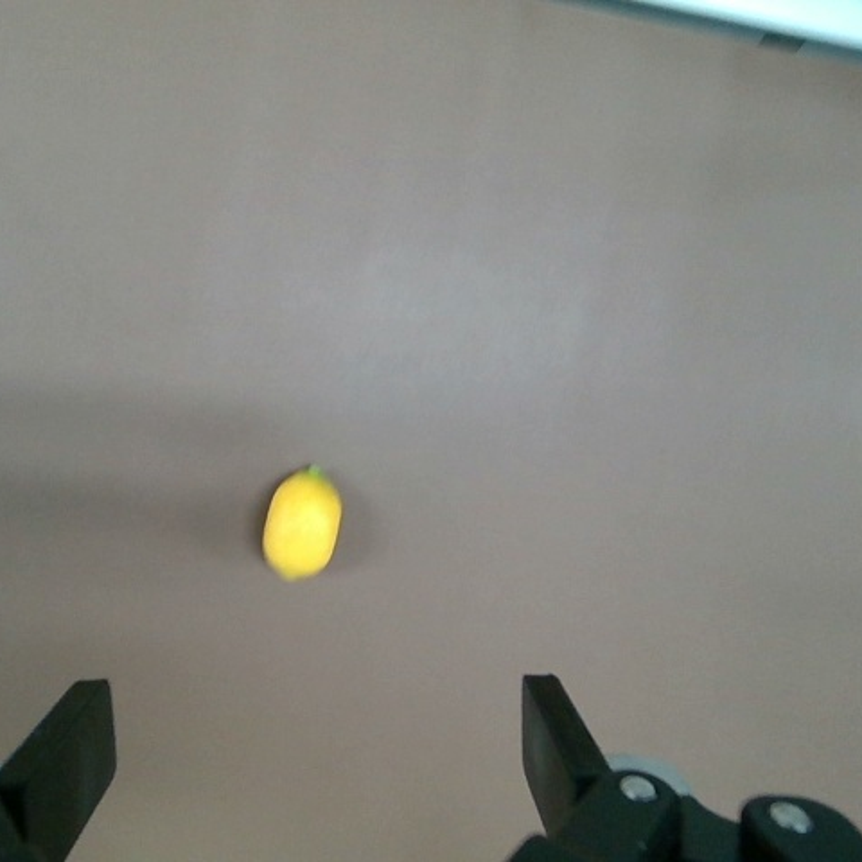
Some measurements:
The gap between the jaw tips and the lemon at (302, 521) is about 15 inches.
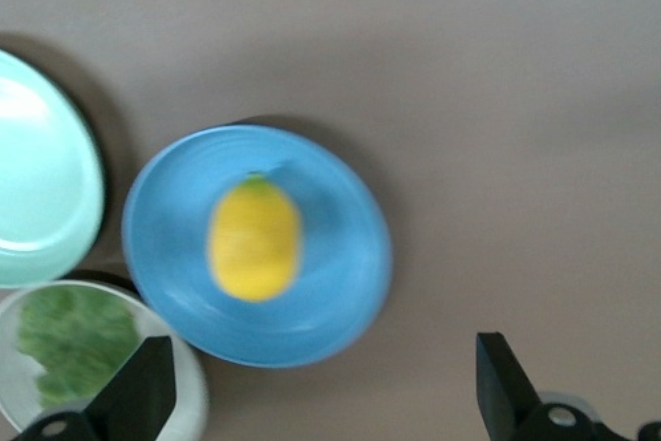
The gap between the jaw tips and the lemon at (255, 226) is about 8 inches.
